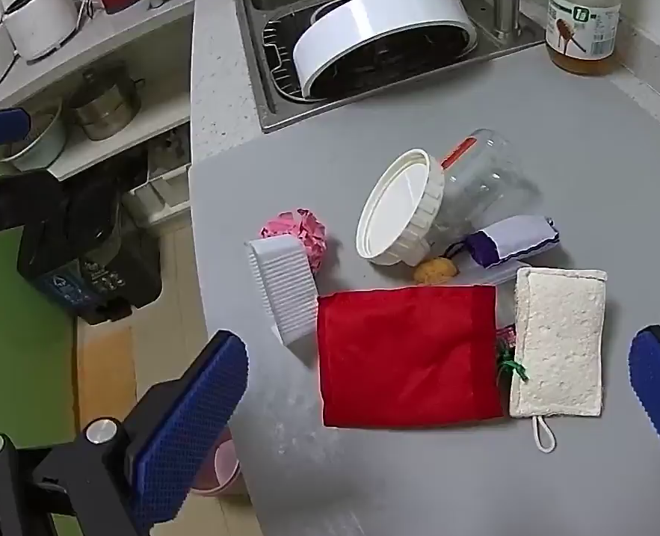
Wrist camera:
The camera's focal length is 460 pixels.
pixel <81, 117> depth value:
132.6 centimetres
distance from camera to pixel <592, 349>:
26.9 centimetres
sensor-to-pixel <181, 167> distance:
151.0 centimetres
